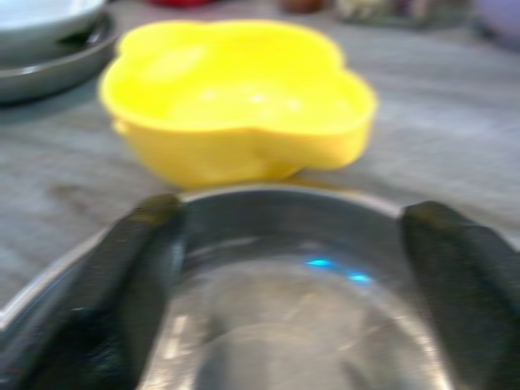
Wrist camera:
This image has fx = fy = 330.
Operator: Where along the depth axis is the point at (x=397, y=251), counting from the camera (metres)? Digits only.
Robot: 0.114
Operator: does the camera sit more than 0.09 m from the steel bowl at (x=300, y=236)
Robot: yep
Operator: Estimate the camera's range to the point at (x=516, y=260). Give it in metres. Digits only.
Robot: 0.064
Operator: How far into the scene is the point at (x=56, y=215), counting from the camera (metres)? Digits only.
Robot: 0.158
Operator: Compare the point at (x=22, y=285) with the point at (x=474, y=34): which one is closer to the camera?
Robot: point at (x=22, y=285)
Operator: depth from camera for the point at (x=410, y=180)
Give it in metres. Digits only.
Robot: 0.164
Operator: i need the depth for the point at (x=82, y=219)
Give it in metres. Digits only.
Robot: 0.155
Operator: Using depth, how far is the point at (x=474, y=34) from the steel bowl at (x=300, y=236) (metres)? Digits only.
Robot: 0.275
